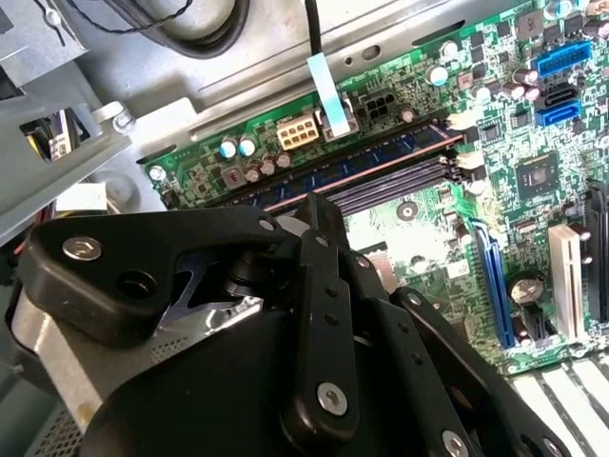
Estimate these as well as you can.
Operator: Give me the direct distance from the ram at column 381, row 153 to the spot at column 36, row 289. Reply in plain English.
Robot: Roughly 14.6cm.
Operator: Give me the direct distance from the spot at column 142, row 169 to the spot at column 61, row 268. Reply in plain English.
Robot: Roughly 16.2cm.
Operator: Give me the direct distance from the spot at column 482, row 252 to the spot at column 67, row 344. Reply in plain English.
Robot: Roughly 21.3cm.
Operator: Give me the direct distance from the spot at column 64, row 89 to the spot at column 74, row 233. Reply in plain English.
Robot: Roughly 13.0cm.
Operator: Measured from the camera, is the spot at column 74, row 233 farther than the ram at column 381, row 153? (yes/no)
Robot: no
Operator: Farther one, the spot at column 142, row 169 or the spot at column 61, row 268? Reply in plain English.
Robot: Probably the spot at column 142, row 169.
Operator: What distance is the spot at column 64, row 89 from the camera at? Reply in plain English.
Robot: The spot at column 64, row 89 sits about 16.6cm away.
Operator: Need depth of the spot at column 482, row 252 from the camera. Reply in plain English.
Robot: I'd estimate 21.8cm.
